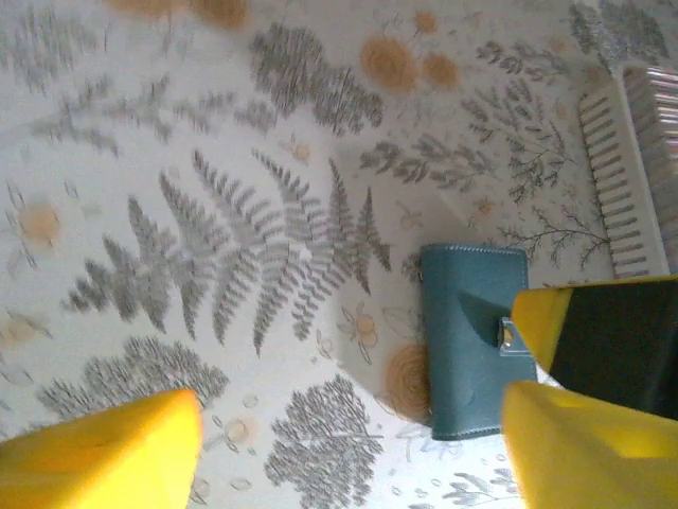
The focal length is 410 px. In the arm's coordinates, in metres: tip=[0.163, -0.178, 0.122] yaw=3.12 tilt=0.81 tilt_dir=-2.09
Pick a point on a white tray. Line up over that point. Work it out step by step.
White tray: pixel (620, 179)
Where the gripper would land: (243, 382)
Error right in the image ≈ 0.269 m
Error up in the image ≈ 0.136 m
Image right, in the arm's axes = (cos(yaw), sin(yaw)) = (cos(3.12), sin(3.12)) = (-1.000, 0.022)
Image up, in the arm's axes = (-sin(yaw), cos(yaw)) = (-0.022, -1.000)
Move = error right × image right + error up × image up = 0.269 × (-1.000, 0.022) + 0.136 × (-0.022, -1.000) = (-0.272, -0.130) m
Target = tip + move = (0.163, -0.178) + (-0.272, -0.130) = (-0.109, -0.308) m
Distance to move = √((-0.272)² + (-0.130)²) = 0.301 m
Already lined up (within 0.02 m)? 0.301 ≥ 0.02, so no
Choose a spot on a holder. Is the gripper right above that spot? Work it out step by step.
Holder: pixel (471, 350)
Where the gripper would land: (243, 382)
Error right in the image ≈ 0.118 m
Error up in the image ≈ 0.013 m
Image right, in the arm's axes = (cos(yaw), sin(yaw)) = (cos(3.12), sin(3.12)) = (-1.000, 0.022)
Image up, in the arm's axes = (-sin(yaw), cos(yaw)) = (-0.022, -1.000)
Move = error right × image right + error up × image up = 0.118 × (-1.000, 0.022) + 0.013 × (-0.022, -1.000) = (-0.118, -0.010) m
Target = tip + move = (0.163, -0.178) + (-0.118, -0.010) = (0.045, -0.188) m
Distance to move = √((-0.118)² + (-0.010)²) = 0.118 m
Lined up (within 0.02 m)? 0.118 ≥ 0.02, so no
